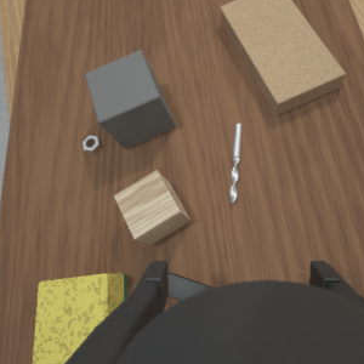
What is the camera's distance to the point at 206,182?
276 mm

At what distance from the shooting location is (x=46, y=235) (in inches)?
11.76

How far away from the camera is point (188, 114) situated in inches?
11.90

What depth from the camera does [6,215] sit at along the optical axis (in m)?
0.316

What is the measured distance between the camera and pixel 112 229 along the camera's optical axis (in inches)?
11.21

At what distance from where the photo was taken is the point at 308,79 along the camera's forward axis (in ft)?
0.850

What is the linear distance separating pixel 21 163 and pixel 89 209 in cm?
10.1

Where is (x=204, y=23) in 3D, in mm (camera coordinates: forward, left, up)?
(333, -26, 181)

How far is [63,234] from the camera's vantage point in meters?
0.295

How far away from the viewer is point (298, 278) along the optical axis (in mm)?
235

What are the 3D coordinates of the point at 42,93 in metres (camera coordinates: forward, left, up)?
(0.355, 0.160, 0.102)
